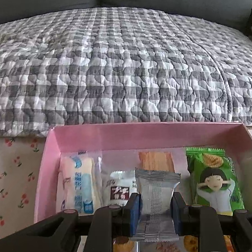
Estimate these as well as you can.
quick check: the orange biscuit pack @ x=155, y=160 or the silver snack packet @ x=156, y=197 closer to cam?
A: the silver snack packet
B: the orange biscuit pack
A
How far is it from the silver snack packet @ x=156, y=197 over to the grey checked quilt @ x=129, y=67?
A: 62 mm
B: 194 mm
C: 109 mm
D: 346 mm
B
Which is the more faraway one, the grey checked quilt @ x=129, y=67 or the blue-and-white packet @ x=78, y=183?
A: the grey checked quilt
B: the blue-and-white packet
A
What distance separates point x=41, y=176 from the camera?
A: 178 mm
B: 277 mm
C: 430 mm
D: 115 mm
A
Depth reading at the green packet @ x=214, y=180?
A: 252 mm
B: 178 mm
B
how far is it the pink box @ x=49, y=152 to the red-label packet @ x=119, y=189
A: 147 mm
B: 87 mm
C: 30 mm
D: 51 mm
B
